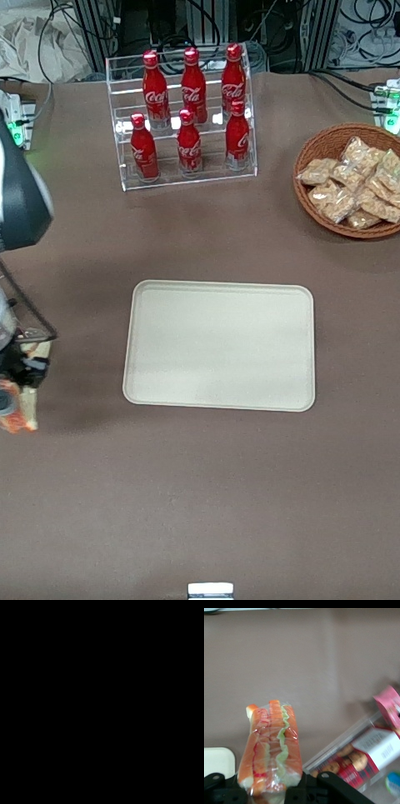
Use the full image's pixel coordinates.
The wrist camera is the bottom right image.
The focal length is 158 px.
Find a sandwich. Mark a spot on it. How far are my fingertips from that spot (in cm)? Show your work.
Where the fingertips would meet: pixel (275, 760), depth ≈ 15.5 cm
Sandwich: pixel (270, 749), depth ≈ 11.2 cm
Forward = object depth − fingertip depth = 11.2 − 15.5 = -4.3 cm
Right of the fingertips ≈ -0.2 cm
Down from the fingertips ≈ -2.3 cm
Straight-line distance = √(forward² + right² + down²) = √((-4.3)² + (-0.2)² + (-2.3)²) = 4.9 cm
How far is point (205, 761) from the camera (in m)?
0.405
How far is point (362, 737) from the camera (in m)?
0.377
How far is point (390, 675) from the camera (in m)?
0.453
